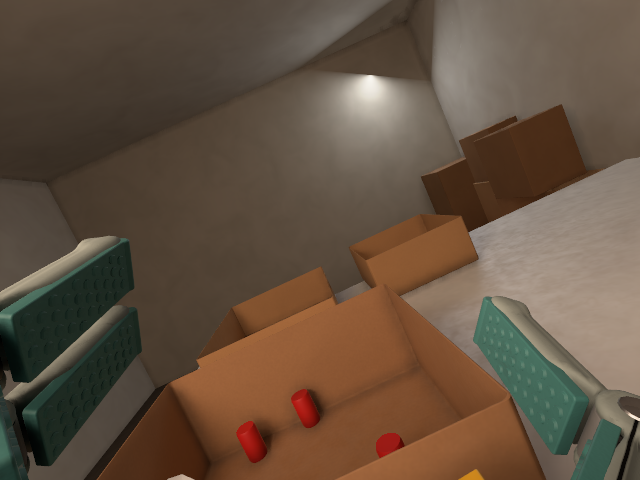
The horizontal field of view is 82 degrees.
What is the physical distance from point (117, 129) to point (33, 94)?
1093 millimetres

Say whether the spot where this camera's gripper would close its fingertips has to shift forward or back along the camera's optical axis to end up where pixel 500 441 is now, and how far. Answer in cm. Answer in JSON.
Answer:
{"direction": "forward", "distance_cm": 21.3}

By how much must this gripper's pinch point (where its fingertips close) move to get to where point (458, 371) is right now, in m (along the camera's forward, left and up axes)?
(0.376, -0.194, -0.157)

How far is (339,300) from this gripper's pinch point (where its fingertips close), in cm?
157.6

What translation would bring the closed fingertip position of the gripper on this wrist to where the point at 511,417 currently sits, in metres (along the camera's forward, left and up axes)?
(0.211, -0.182, -0.141)

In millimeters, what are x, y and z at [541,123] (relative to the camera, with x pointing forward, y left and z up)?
(2465, -1483, 780)

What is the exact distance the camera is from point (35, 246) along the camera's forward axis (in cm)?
341.7

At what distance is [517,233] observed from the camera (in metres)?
1.488

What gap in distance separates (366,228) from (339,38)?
200.1 cm

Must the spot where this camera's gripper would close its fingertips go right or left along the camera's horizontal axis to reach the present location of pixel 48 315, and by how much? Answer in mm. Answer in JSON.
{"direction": "left", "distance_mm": 60}

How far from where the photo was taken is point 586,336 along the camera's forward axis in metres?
0.719

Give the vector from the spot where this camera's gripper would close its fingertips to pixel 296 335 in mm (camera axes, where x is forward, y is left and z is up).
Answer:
(722, 50, -198)

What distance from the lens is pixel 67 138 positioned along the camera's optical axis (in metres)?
3.199

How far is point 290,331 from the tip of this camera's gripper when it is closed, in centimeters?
74.8

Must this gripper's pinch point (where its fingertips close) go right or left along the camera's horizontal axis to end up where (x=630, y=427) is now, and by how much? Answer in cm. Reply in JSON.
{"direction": "right", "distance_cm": 6.8}

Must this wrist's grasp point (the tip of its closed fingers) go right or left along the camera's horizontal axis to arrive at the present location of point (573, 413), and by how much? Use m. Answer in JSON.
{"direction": "right", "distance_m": 0.063}

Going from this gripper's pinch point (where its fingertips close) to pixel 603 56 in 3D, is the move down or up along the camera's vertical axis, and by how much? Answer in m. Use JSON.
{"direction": "up", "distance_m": 1.072}

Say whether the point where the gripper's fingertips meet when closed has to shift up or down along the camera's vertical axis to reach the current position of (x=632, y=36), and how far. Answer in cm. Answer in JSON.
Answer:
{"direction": "up", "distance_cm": 107.8}

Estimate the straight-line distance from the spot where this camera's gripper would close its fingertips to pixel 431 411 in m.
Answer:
0.684

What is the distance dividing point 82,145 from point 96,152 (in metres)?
0.320
